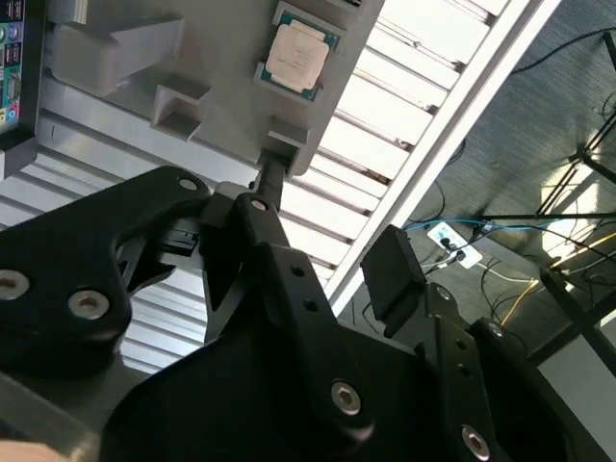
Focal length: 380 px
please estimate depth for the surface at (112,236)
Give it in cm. 7.5
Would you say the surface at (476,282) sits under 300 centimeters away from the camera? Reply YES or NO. YES
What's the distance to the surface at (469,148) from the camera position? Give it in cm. 120.9
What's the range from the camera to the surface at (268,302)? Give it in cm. 8.0
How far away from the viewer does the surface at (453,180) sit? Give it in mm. 1266
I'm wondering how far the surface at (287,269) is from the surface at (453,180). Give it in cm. 129.3
